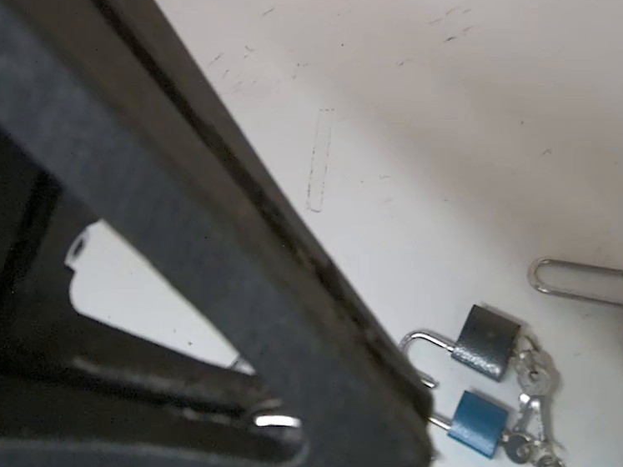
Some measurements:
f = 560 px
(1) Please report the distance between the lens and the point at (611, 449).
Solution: By my estimate, the point at (611, 449) is 0.280 meters from the camera.
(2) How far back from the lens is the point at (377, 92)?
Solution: The distance between the lens and the point at (377, 92) is 0.436 meters.
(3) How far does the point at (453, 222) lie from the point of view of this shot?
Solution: The estimated depth of the point at (453, 222) from the camera is 0.364 meters.
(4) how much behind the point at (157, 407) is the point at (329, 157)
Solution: Behind the point at (157, 407), at a greater camera distance, sits the point at (329, 157), by 0.346 meters.
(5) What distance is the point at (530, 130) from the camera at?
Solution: The point at (530, 130) sits 0.379 meters from the camera.
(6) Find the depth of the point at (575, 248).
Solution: From the viewpoint of this photo, the point at (575, 248) is 0.331 meters away.
